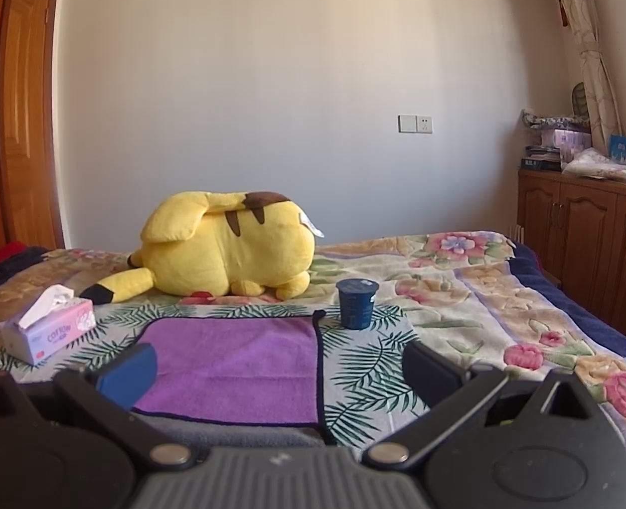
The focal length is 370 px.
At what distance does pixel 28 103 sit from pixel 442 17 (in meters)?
2.055

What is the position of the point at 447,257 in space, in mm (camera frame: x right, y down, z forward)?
(343, 8, 906)

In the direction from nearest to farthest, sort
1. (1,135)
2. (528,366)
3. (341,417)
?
1. (341,417)
2. (528,366)
3. (1,135)

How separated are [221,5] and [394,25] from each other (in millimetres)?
808

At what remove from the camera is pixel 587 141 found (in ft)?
4.165

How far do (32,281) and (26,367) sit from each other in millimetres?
404

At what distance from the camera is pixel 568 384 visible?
7.3cm

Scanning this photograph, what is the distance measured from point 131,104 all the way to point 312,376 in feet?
5.481

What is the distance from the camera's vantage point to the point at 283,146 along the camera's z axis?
5.285ft

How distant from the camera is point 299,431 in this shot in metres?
0.309

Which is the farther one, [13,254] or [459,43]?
[459,43]

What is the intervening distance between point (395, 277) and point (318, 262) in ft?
0.669

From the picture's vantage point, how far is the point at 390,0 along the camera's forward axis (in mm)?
1421

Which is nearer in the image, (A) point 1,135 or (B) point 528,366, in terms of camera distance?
(B) point 528,366

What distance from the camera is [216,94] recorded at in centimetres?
154.2

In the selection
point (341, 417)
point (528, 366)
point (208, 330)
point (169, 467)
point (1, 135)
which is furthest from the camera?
point (1, 135)

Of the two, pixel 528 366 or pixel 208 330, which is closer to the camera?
pixel 528 366

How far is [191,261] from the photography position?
0.695 metres

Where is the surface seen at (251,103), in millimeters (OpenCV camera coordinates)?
(-269, -681, 1556)

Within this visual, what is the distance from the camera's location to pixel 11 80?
116.1 cm

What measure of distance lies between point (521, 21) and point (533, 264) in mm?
1432

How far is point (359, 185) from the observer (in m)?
1.656

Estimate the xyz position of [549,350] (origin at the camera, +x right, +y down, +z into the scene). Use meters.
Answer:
(0.364, 0.143, 0.470)
